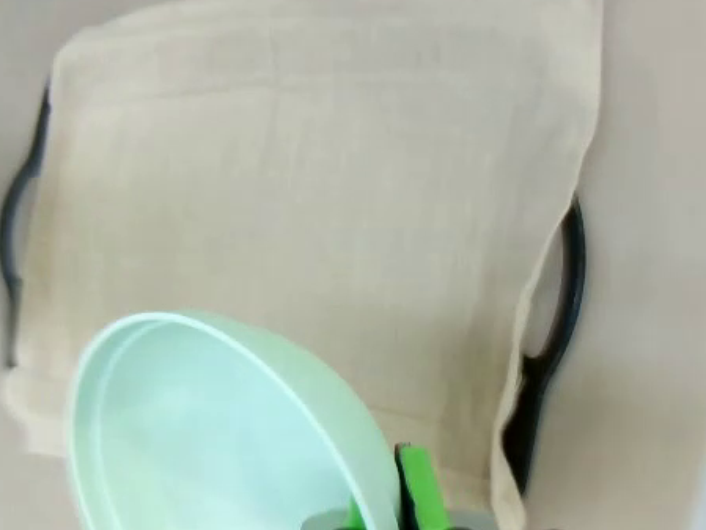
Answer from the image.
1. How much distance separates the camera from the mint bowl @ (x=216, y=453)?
0.173 meters from the camera.
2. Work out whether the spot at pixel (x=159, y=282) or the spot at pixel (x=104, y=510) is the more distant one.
the spot at pixel (x=159, y=282)
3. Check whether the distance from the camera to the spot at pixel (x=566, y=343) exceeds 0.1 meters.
Yes
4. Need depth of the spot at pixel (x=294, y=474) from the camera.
The spot at pixel (x=294, y=474) sits about 0.163 meters away.
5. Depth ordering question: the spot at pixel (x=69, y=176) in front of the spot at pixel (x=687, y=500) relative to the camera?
No
